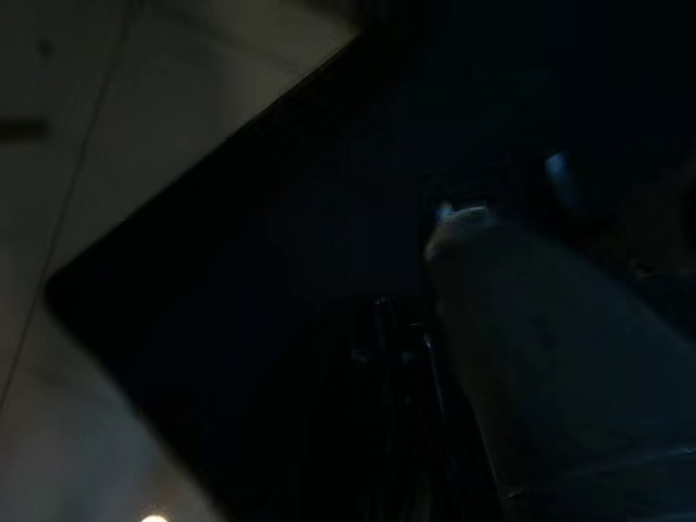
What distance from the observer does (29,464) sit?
33.36 inches

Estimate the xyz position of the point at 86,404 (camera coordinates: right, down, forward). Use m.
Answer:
(-0.484, 0.275, 0.817)

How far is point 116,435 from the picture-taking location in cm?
82.6

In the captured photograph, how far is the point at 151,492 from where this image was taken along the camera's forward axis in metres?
0.846

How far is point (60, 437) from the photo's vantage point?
0.836m

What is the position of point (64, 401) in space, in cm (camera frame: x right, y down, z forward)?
(-52.5, 27.2, 81.9)

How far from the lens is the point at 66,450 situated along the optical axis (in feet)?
2.758

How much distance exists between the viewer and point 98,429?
82.6cm

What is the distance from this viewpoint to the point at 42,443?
2.753 feet

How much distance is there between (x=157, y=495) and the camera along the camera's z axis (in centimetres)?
84.6

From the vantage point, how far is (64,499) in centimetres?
85.8
